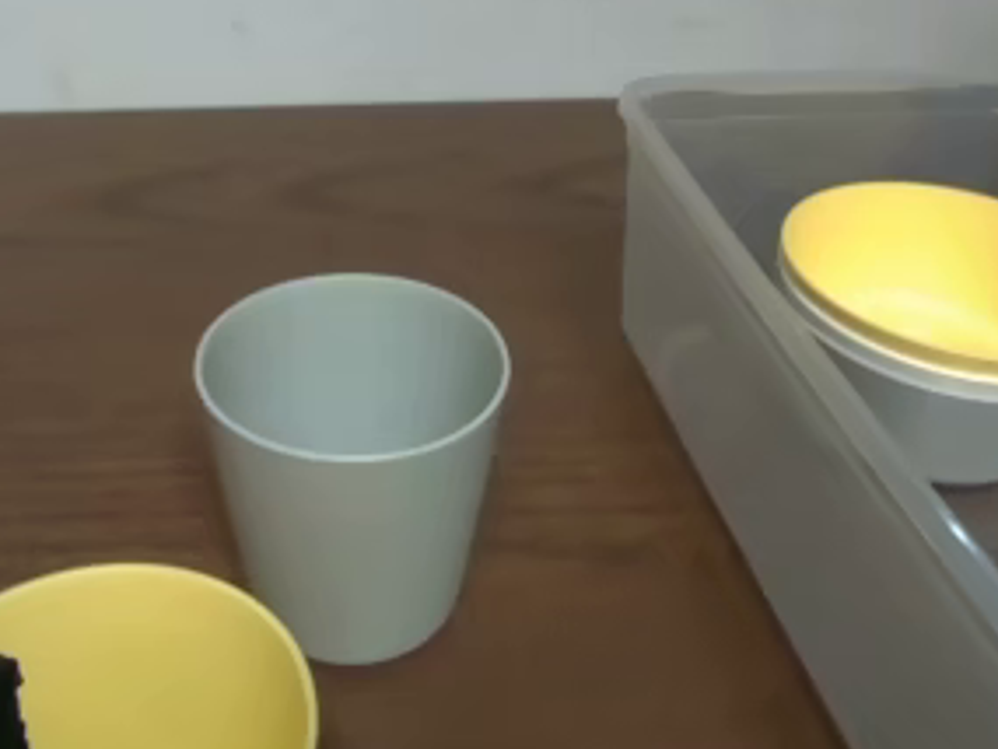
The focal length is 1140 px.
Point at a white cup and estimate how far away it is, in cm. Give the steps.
Location: (348, 358)
Endpoints: (329, 279), (420, 643)
Size in pixels = √((420 - 329)² + (643 - 279)²) = 375 px
Physical size ≈ 10.1 cm
Depth = focal length × physical size / size in pixels = 1140 × 10.1 / 375 = 30.7 cm
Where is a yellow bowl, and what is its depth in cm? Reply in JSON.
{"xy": [940, 267], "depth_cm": 42.1}
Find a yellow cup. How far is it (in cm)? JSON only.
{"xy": [169, 708], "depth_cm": 23.2}
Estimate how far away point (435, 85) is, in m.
0.611
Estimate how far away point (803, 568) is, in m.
0.299
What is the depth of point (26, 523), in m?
0.340
